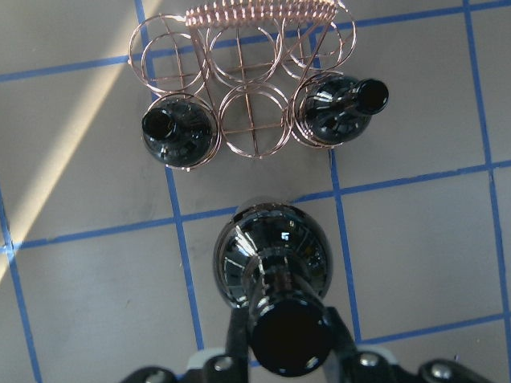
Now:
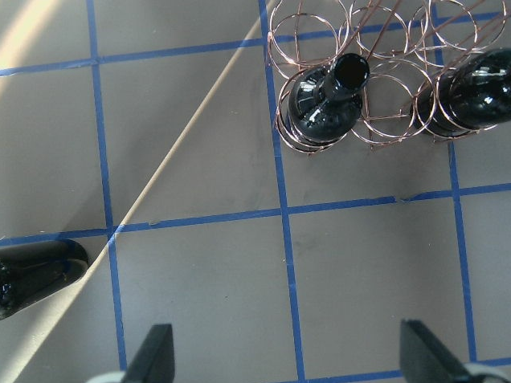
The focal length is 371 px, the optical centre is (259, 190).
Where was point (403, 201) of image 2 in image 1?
[289, 203]
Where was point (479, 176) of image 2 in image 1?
[357, 176]
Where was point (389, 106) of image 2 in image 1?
[272, 114]
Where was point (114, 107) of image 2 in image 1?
[0, 127]
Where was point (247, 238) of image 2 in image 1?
[144, 246]
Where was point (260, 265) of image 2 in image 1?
[159, 271]
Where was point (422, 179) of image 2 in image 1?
[305, 182]
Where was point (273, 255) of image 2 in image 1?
[170, 261]
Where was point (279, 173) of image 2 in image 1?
[170, 184]
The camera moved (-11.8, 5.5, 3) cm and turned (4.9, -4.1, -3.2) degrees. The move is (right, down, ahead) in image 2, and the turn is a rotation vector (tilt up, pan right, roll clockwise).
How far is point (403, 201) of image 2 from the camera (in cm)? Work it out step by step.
Same point in image 1: (289, 203)
Lens distortion: small
With the camera's turn undone = (289, 203) rotated by (-4.9, 4.1, 3.2) degrees = (315, 238)
Disparity in x = 315 - 403 = -88 px
Pixels from centre = 315 - 259 = 56 px
Depth = (focal length * move right - pixels from centre * move ahead) / disparity = (371 * (-11.8) - 56 * 3) / (-88) = (-4377.8 - 168) / (-88) = -4545.8 / (-88) = 51.7 cm
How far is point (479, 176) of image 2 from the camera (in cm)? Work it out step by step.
Same point in image 1: (357, 176)
Lens distortion: small
With the camera's turn undone = (357, 176) rotated by (-4.9, 4.1, 3.2) degrees = (386, 214)
Disparity in x = 386 - 479 = -93 px
Pixels from centre = 386 - 259 = 127 px
Depth = (focal length * move right - pixels from centre * move ahead) / disparity = (371 * (-11.8) - 127 * 3) / (-93) = (-4377.8 - 381) / (-93) = -4758.8 / (-93) = 51.2 cm
